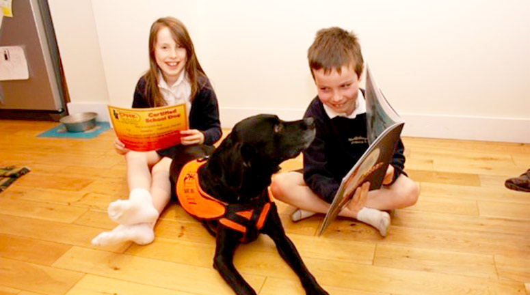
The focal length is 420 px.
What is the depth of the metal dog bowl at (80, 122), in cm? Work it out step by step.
Edges: (59, 121), (97, 116)
True span ≈ 22.7 cm
Apparent span = √((97 - 59)² + (121 - 116)²) = 38 px
Depth = focal length × true span / apparent span = 420 × 22.7 / 38 = 250.9 cm
